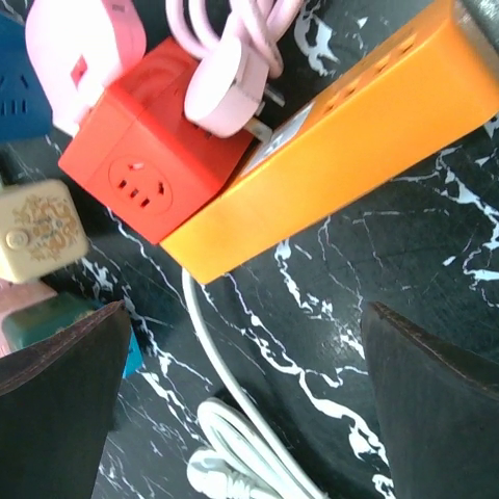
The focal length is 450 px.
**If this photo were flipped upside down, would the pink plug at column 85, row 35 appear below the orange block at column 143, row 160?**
Yes

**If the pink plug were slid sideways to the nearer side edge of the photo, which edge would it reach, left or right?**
Left

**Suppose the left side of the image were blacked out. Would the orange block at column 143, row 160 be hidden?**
Yes

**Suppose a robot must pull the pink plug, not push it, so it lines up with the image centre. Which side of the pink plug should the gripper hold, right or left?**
Right

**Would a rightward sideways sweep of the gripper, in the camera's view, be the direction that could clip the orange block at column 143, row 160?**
No

